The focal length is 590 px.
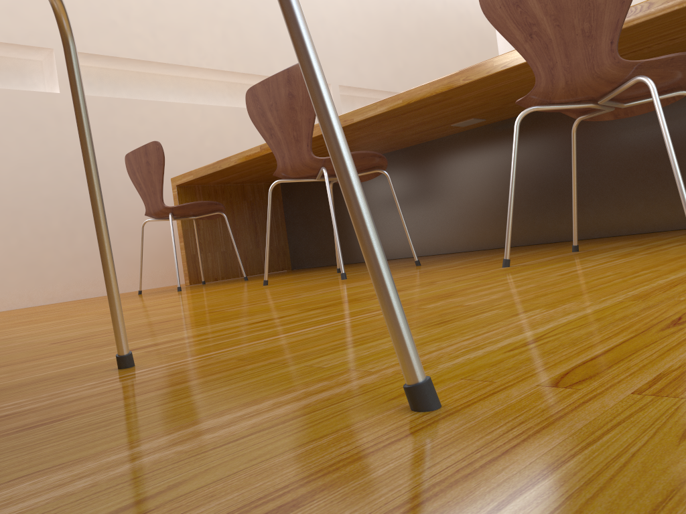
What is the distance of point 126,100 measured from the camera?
12.2 feet

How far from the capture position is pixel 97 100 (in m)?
3.61

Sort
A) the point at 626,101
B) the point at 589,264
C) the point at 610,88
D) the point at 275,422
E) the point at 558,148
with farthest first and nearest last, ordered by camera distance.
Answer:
1. the point at 558,148
2. the point at 626,101
3. the point at 610,88
4. the point at 589,264
5. the point at 275,422

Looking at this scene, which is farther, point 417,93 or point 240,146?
point 240,146

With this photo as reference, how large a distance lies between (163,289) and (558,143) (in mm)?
2150

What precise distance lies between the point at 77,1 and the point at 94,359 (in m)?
3.53

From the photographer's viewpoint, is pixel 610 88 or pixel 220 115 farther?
pixel 220 115

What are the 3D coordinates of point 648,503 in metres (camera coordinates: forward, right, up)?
(0.19, 0.10, -0.08)

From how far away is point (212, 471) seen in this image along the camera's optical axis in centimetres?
28

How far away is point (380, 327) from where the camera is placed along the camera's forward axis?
680mm

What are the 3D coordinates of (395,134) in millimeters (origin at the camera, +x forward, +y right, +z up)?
(2593, 230, 537)

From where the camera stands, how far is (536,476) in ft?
0.74

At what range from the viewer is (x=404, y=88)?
18.4ft

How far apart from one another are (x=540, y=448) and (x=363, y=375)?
0.20 meters

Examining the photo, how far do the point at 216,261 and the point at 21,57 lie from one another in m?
1.69

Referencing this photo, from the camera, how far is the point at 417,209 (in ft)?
9.84

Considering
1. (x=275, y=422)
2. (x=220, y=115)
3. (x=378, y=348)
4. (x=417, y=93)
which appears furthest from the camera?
(x=220, y=115)

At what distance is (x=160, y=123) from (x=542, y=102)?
9.99 feet

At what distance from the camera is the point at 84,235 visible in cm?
349

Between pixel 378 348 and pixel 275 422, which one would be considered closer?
pixel 275 422

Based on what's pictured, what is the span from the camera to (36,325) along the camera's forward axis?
61.4 inches

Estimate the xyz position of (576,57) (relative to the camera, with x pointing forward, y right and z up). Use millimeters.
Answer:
(1263, 496, 424)

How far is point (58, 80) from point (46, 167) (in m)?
0.53
